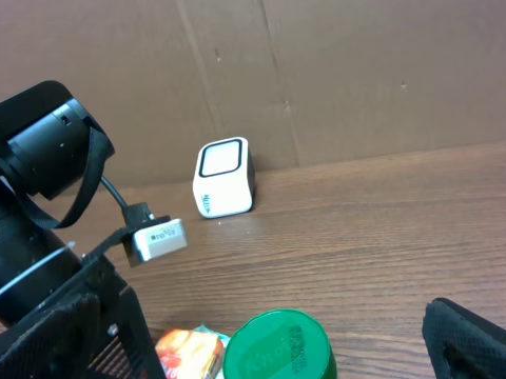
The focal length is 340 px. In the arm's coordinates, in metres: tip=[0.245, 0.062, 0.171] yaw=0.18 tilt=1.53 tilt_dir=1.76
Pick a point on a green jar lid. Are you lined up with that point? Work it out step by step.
Green jar lid: at (278, 348)
Where the gripper would land if it went straight down: below the image
Offset right in the image: about -0.016 m
Offset up in the image: about 0.069 m
Image right, in the arm's axes = (cos(yaw), sin(yaw)) = (cos(0.18), sin(0.18)) = (0.984, 0.179)
Image up, in the arm's axes = (-sin(yaw), cos(yaw)) = (-0.179, 0.984)
Move = offset right * image right + offset up * image up = -0.016 * (0.984, 0.179) + 0.069 * (-0.179, 0.984) = (-0.028, 0.065) m
New position = tip + move = (0.245, 0.062) + (-0.028, 0.065) = (0.217, 0.127) m
Distance to move = sqrt((-0.028)^2 + 0.065^2) = 0.071 m
Lined up (within 0.02 m)? 0.071 >= 0.02, so no
